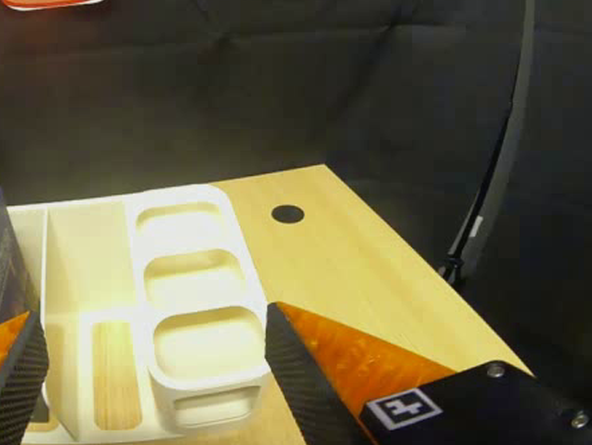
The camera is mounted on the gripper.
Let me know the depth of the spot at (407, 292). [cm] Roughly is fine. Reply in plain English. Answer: The spot at (407, 292) is at a depth of 58 centimetres.
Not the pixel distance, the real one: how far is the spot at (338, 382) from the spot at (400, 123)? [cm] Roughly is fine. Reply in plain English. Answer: As the crow flies, the spot at (338, 382) to the spot at (400, 123) is 73 centimetres.
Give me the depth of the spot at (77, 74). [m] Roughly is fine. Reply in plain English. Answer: The camera is separated from the spot at (77, 74) by 0.49 metres.
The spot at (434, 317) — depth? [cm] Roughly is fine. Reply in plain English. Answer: In camera coordinates, the spot at (434, 317) has a depth of 54 centimetres.
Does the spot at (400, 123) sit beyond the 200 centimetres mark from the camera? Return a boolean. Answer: false
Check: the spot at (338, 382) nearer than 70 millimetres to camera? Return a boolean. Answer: false
